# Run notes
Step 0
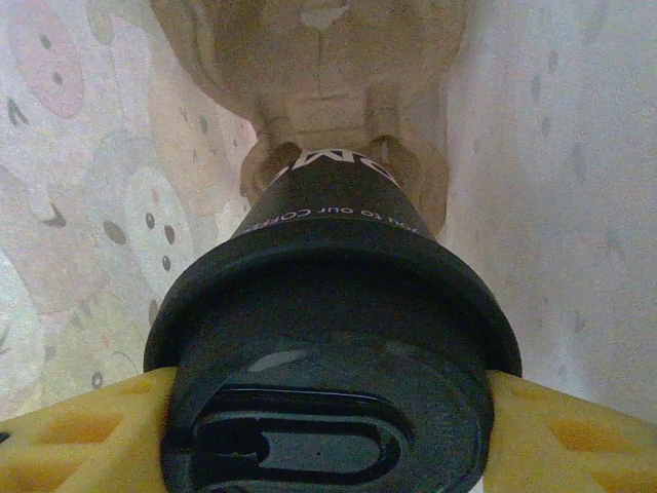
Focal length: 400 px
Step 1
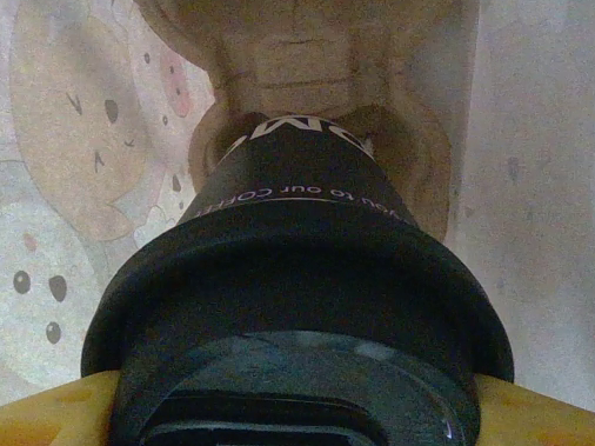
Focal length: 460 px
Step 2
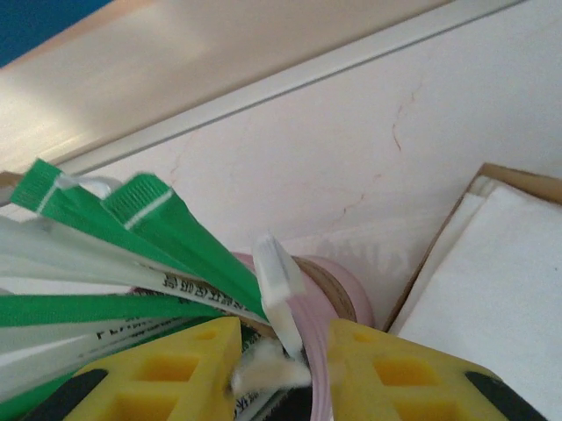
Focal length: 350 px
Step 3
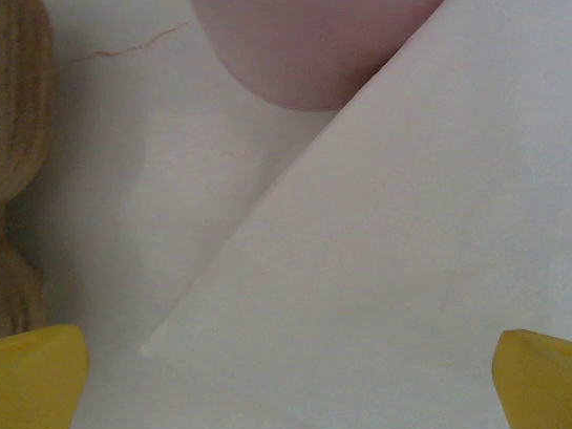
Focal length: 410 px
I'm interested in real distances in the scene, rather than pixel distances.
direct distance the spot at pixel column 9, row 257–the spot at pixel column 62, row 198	51 millimeters
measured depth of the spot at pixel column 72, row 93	199 millimeters
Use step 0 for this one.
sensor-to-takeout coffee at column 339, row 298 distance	71 millimeters
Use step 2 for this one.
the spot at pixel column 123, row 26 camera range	256 millimeters
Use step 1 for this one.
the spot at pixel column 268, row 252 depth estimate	75 millimeters
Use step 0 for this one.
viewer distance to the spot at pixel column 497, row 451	81 millimeters
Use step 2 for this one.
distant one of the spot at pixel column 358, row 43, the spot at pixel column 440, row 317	the spot at pixel column 358, row 43
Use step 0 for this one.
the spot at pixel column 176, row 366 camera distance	90 millimeters
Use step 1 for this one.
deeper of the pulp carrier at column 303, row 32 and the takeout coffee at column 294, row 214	the pulp carrier
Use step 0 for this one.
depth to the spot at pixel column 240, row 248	78 millimeters
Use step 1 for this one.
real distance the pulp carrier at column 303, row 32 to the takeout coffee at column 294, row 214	99 millimeters
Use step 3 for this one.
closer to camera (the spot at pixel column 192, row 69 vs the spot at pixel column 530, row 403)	the spot at pixel column 530, row 403
